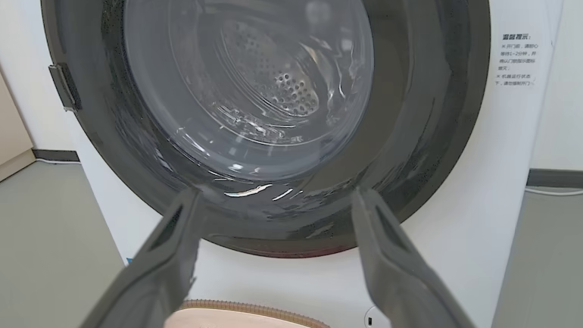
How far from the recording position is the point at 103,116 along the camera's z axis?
506 mm

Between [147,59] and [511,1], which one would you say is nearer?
[511,1]

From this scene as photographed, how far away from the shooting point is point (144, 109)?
1.675 ft

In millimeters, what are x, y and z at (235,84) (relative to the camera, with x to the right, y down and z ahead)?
(-74, -105, 489)

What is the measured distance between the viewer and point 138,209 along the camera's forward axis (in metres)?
0.60

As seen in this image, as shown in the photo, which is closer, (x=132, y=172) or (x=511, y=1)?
(x=511, y=1)

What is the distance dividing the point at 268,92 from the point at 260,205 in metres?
0.15

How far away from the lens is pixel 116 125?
20.11 inches

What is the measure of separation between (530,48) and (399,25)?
5.11 inches

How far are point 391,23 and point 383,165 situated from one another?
14.8 cm

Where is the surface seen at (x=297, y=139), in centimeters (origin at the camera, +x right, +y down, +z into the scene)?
(0.7, -3.2, 48.7)

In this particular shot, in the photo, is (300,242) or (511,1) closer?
(511,1)

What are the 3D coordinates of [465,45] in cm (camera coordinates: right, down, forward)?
(15.5, -10.7, 33.9)

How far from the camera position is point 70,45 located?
0.47m

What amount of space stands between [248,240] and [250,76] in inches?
8.70

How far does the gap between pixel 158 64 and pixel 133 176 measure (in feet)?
0.54

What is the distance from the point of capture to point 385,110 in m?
0.40

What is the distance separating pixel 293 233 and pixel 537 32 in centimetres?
34.1

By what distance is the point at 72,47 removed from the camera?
0.47 meters

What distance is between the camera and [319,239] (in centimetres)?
48.5

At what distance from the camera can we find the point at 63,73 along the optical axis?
48.4 cm
